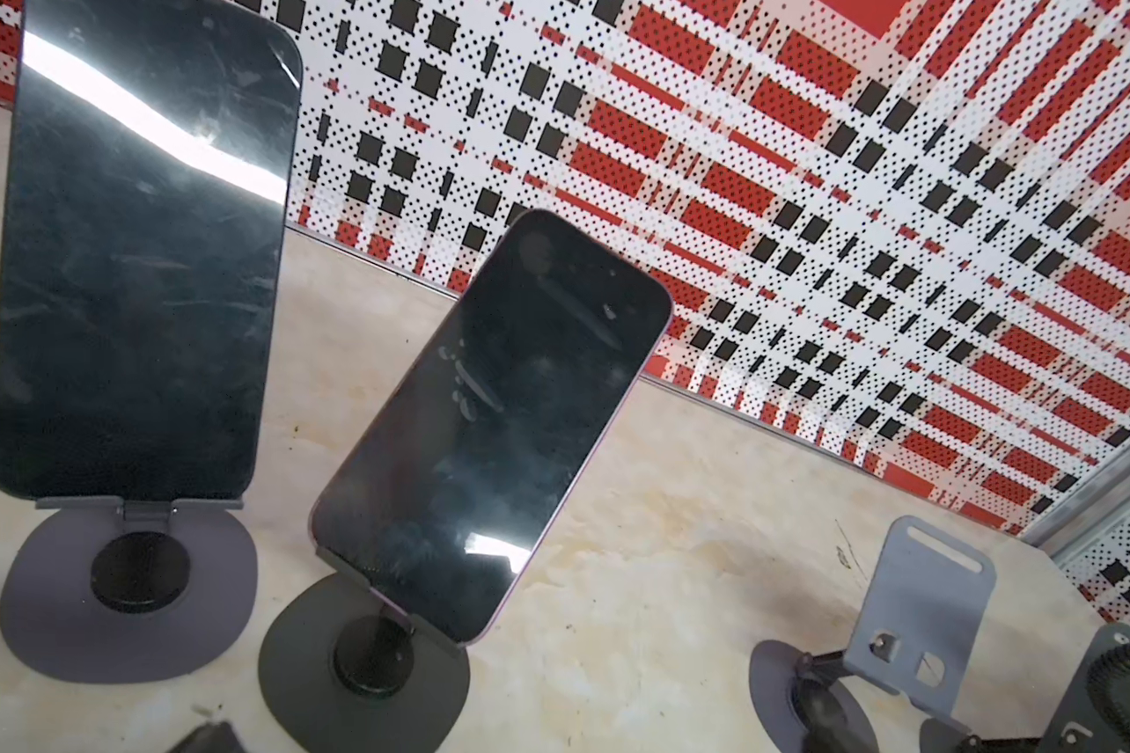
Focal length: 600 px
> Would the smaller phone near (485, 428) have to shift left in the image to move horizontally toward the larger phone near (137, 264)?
Yes
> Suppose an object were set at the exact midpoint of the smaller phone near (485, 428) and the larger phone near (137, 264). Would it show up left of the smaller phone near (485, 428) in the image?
Yes
